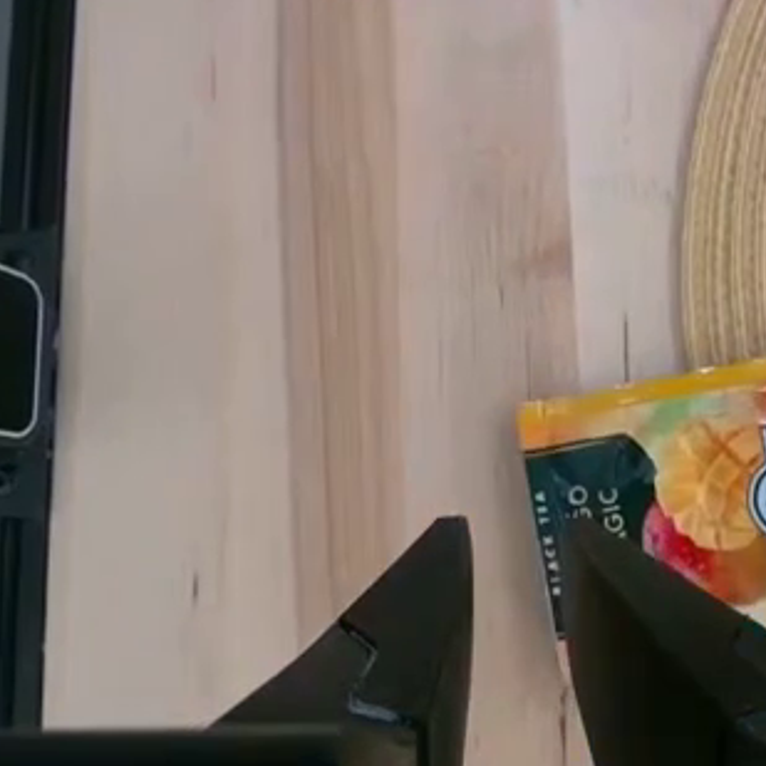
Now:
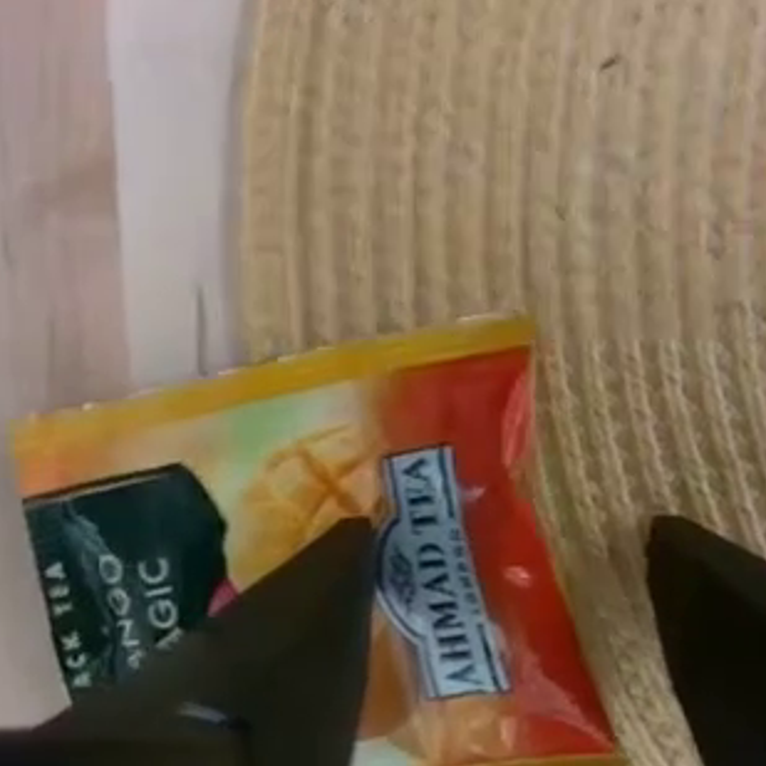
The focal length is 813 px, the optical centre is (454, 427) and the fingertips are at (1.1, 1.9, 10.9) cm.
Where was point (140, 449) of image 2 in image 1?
[599, 424]
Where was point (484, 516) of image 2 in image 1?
out of view
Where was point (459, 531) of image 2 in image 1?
out of view
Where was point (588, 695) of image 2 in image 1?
out of view
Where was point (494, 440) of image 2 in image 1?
out of view
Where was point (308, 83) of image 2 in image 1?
[726, 226]
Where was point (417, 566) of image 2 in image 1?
out of view
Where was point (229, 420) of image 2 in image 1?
[657, 406]
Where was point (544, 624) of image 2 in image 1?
out of view
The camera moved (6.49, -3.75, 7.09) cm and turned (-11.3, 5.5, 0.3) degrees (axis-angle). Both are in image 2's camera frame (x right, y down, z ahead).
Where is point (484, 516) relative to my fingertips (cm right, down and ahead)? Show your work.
Same point in image 1: out of view, so can't triangulate
Depth by eye ≈ 10.1 cm
Right of the camera = (x − centre x) × depth / focal length = (484 − 454) × 10.1 / 813 = 0.4 cm
Down from the camera = (y − centre y) × depth / focal length = (516 − 427) × 10.1 / 813 = 1.1 cm
From the fingertips = (right, down, depth) − fingertips = (0.4, 1.1, 10.1) − (1.1, 1.9, 10.9) = (-0.7, -0.8, -0.8) cm
Between the fingers? yes
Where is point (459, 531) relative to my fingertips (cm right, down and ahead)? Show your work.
Same point in image 1: out of view, so can't triangulate
Depth by eye ≈ 10.1 cm
Right of the camera = (x − centre x) × depth / focal length = (459 − 454) × 10.1 / 813 = 0.1 cm
Down from the camera = (y − centre y) × depth / focal length = (531 − 427) × 10.1 / 813 = 1.3 cm
From the fingertips = (right, down, depth) − fingertips = (0.1, 1.3, 10.1) − (1.1, 1.9, 10.9) = (-1.0, -0.6, -0.8) cm
Between the fingers? yes
